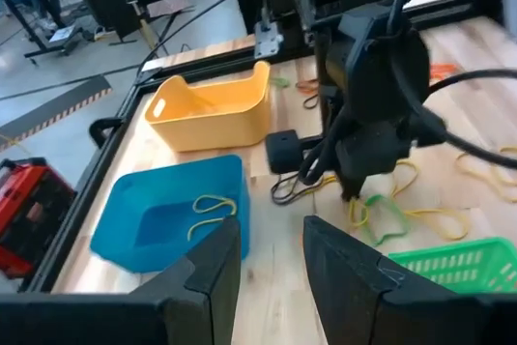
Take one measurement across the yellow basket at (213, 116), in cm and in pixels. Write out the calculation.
Real size ≈ 20.3 cm
Opposite edges: (147, 121), (268, 100)
Size in pixels = √((268 − 147)² + (121 − 100)²) = 123 px
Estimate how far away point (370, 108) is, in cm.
22.4
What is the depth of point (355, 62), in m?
0.208
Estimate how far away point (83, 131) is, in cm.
247.4
